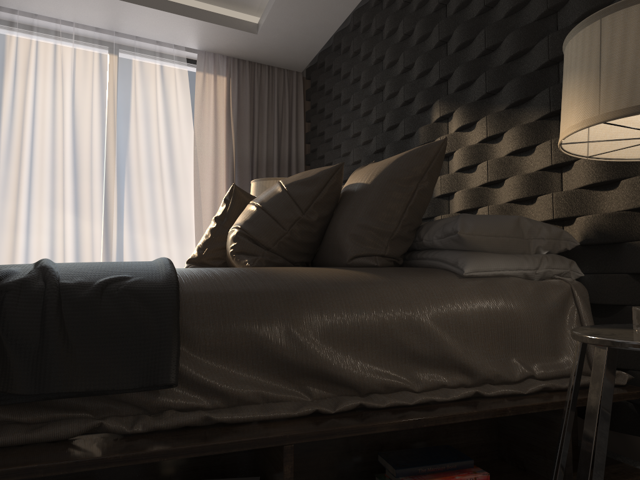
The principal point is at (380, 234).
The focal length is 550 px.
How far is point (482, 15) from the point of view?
8.26ft

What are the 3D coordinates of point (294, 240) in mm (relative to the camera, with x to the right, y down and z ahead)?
(-321, 21, 2043)

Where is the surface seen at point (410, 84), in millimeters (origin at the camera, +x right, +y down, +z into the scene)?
(173, -849, 3114)

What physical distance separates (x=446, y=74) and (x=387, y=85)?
69cm

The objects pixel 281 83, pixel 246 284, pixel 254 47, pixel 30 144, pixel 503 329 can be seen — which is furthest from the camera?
pixel 281 83

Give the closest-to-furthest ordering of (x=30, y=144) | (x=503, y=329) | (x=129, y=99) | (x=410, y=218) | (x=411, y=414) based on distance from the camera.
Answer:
(x=411, y=414) → (x=503, y=329) → (x=410, y=218) → (x=30, y=144) → (x=129, y=99)

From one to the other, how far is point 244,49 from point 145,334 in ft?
12.8

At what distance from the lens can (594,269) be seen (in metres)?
1.87

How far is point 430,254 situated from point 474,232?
0.24 metres

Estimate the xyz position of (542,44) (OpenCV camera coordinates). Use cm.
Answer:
(62, -73, 210)

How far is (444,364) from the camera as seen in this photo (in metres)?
1.50

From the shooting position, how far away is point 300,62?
4.92m

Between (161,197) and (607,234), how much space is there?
363 cm

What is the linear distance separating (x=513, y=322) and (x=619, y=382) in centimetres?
38

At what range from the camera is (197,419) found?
3.89ft

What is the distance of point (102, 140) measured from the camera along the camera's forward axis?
4231mm

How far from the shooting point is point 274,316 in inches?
52.9

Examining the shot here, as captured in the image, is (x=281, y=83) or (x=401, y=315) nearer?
(x=401, y=315)

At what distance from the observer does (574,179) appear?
1959mm

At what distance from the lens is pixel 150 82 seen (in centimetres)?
441

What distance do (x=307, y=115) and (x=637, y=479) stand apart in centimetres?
409

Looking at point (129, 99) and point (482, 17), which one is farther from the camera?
point (129, 99)

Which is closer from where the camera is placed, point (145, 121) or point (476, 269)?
point (476, 269)
